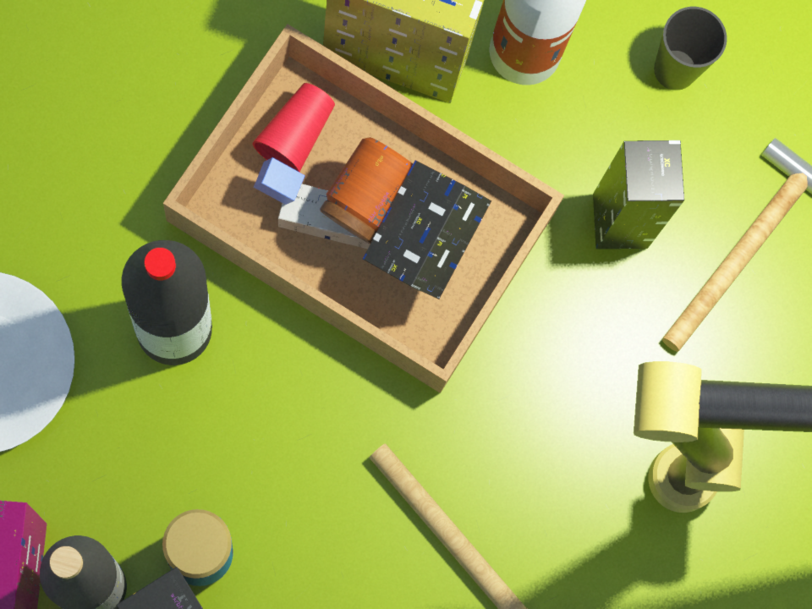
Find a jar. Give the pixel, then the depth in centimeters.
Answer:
(366,189), 215.5 centimeters

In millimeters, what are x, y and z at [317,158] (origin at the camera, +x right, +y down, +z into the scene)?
(-105, -173, 2287)

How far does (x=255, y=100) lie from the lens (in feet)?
7.482

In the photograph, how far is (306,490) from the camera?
7.218 ft

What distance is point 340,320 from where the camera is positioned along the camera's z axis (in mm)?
2197

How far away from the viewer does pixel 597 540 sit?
87.04 inches

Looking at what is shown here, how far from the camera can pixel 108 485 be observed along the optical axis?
86.04 inches

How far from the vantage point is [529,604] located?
7.181 ft

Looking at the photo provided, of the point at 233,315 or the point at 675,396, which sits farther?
the point at 233,315

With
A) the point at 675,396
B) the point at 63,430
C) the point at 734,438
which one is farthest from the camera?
the point at 63,430

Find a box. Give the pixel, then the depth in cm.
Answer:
(638,194), 209.0 cm

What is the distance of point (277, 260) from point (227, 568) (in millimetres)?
364

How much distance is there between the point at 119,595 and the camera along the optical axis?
209.2 cm

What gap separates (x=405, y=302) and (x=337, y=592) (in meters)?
0.346

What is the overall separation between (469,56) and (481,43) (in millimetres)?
22

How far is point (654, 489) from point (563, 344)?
200mm

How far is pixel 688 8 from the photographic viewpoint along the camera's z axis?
2246 millimetres

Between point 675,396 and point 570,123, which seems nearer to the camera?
point 675,396

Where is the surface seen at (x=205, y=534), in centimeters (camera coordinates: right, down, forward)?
(-21.5, 24.8, 207.1)
